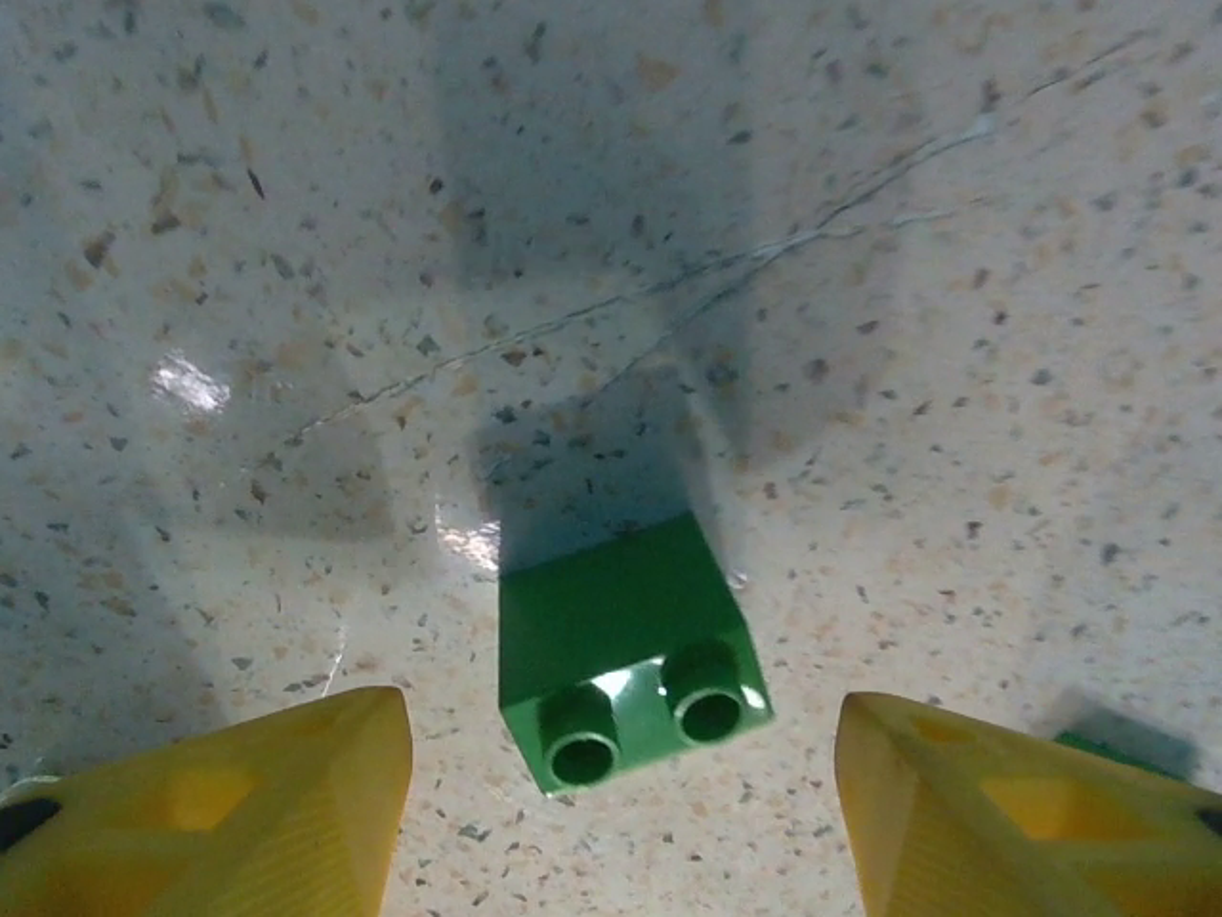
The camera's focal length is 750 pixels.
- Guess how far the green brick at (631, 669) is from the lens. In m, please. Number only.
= 0.089
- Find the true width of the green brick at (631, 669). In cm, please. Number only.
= 3.1
